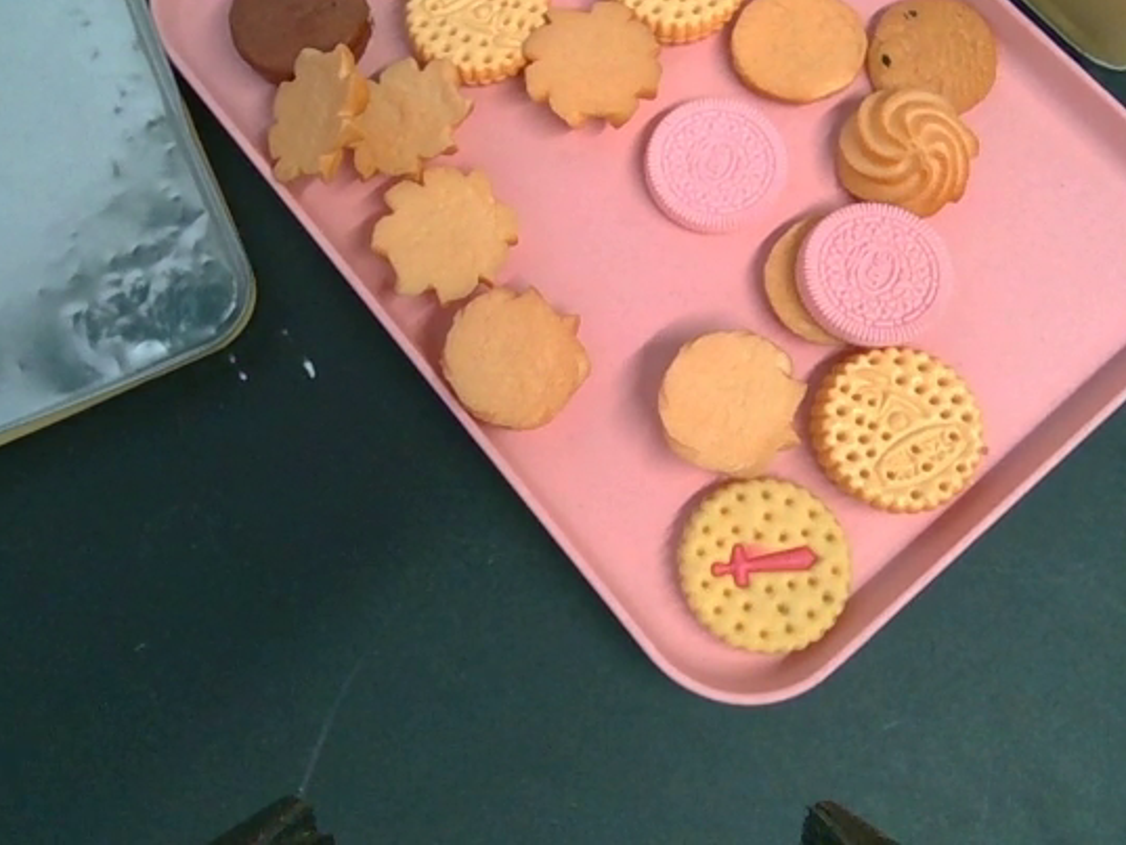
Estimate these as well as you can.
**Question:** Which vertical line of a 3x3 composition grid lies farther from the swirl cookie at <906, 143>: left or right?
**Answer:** left

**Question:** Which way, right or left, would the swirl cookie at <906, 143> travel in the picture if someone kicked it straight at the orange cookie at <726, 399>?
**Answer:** left

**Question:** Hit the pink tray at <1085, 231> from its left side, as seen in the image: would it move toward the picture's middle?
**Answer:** no

